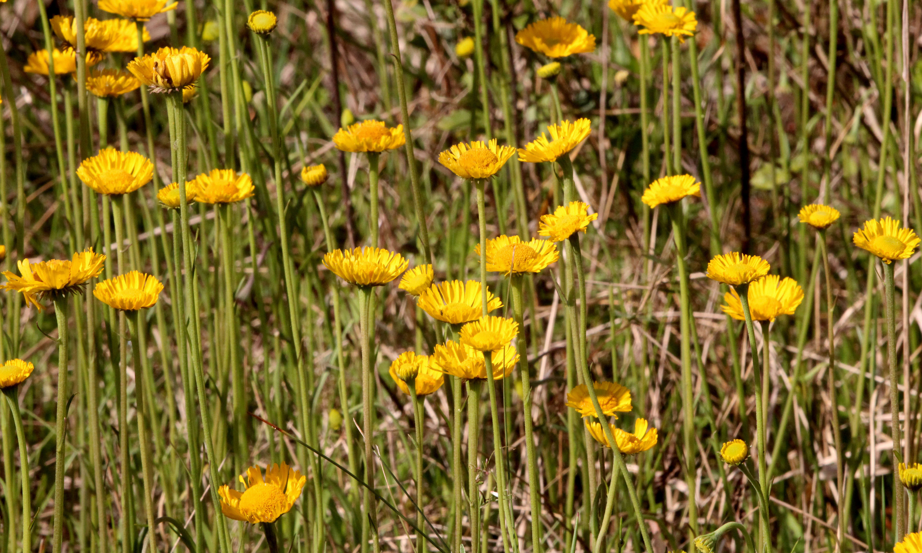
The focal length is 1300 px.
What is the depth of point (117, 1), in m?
0.831
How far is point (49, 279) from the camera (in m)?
0.675
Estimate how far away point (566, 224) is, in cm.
67.0
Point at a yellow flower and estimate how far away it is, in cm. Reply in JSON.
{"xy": [472, 361], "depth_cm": 65.6}
